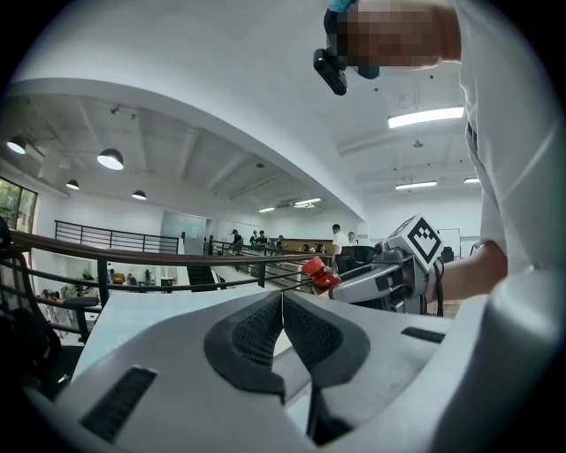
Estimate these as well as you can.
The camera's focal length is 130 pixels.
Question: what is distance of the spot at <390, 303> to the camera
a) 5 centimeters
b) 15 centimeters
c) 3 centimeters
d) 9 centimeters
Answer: b)

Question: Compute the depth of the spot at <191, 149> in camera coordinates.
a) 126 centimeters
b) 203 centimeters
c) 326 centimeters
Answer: c)

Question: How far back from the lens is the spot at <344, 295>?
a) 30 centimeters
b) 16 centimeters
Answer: b)

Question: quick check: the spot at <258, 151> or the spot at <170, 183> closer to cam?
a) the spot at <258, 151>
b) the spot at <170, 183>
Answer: a)

